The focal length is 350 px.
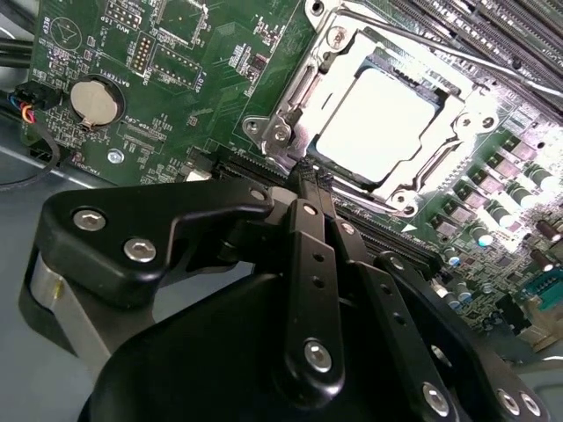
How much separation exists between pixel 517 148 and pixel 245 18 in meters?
0.135

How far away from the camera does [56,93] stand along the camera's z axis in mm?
153

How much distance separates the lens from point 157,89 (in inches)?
6.05

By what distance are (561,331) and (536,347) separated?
0.017 metres

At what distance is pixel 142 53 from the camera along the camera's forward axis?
0.146 m

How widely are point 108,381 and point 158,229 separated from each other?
34 millimetres

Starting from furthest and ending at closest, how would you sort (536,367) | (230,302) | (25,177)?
(536,367) → (25,177) → (230,302)

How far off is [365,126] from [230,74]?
0.063 meters

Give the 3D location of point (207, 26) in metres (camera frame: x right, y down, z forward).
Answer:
(-0.029, -0.074, 0.140)

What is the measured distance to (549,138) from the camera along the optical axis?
165 millimetres

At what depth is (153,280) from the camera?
0.226 ft

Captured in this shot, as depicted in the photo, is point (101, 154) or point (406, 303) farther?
point (101, 154)

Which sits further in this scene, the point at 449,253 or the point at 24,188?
the point at 449,253

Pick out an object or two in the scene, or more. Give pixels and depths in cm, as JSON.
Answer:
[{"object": "coin battery", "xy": [93, 104], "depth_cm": 15.2}, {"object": "grey cpu cover", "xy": [461, 109], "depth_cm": 15.1}]

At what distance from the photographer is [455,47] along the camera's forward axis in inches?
5.60

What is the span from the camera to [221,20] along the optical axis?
13.9 cm

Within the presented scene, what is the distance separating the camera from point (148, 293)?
71 mm

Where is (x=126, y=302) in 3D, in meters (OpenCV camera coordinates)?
(-0.031, 0.019, 0.070)
